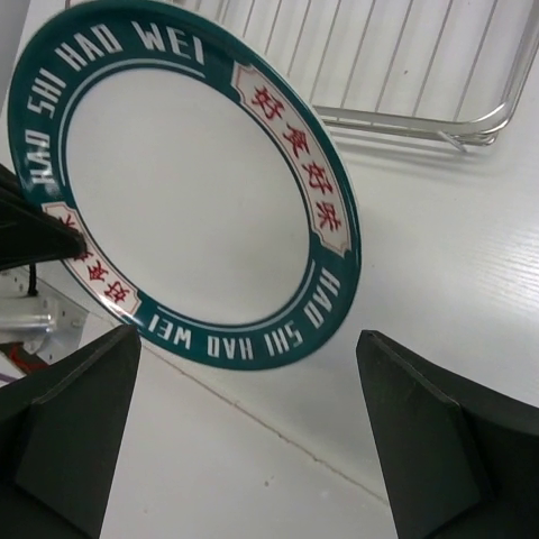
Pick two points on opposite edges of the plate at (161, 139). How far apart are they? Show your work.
True span ≈ 17.1 cm
Edges: (39, 31), (329, 337)
Span in pixels = sqrt((329 - 39)^2 + (337 - 31)^2) = 422 px
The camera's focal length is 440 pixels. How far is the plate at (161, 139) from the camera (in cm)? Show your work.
Distance from the camera = focal length * true span / span in pixels = 440 * 17.1 / 422 = 17.8 cm
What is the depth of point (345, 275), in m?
0.175
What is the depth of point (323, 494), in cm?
36.0
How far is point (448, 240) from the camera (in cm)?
32.7
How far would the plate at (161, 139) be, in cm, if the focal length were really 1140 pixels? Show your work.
Distance from the camera = focal length * true span / span in pixels = 1140 * 17.1 / 422 = 46.2 cm
